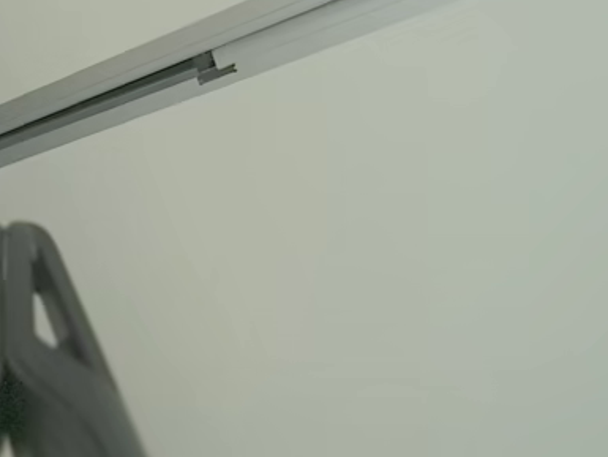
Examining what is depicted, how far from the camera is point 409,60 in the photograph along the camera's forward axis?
73.4cm

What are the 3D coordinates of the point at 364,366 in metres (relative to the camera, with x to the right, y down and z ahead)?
(0.057, 0.147, 0.904)

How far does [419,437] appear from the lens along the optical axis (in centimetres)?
96.4

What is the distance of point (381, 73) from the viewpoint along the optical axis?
0.734 meters

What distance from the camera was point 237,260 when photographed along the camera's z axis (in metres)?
0.818

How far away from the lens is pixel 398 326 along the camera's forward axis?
88.1 centimetres

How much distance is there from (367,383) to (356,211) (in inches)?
8.52

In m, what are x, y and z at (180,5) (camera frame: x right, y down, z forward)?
(-0.102, -0.194, 0.675)

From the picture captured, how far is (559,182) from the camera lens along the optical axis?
0.814m

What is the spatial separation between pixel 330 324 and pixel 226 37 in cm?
33.2

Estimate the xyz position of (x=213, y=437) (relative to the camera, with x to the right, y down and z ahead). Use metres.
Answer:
(-0.104, 0.247, 0.941)

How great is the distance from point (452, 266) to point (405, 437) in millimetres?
229

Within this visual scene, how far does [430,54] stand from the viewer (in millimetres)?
733

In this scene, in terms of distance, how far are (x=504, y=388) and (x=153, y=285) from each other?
383 mm

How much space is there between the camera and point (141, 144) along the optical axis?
2.416ft

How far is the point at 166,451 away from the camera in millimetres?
943
